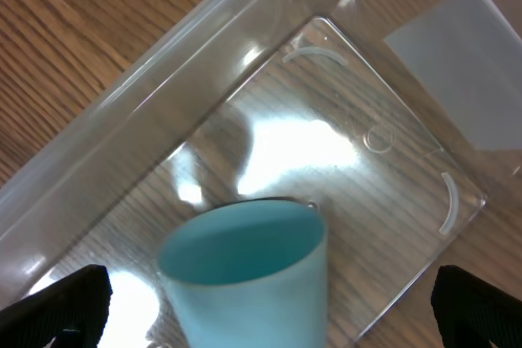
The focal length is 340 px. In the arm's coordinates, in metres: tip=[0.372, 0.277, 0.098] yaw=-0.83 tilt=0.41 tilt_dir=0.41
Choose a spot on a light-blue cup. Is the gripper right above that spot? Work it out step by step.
Light-blue cup: pixel (265, 231)
Spot straight below the gripper: (242, 214)
Offset right in the image ≈ 0.013 m
Offset up in the image ≈ -0.009 m
Image right, in the arm's axes = (cos(yaw), sin(yaw)) = (cos(-0.83), sin(-0.83)) = (0.675, -0.738)
Image up, in the arm's axes = (-sin(yaw), cos(yaw)) = (0.738, 0.675)
Move = offset right · image right + offset up · image up = 0.013 · (0.675, -0.738) + (-0.009) · (0.738, 0.675) = (0.002, -0.016) m
Goal = tip + move = (0.372, 0.277) + (0.002, -0.016) = (0.374, 0.261) m
Distance to move = √(0.002² + (-0.016)²) = 0.016 m
Lined up (within 0.02 m)? 0.016 < 0.02, so yes
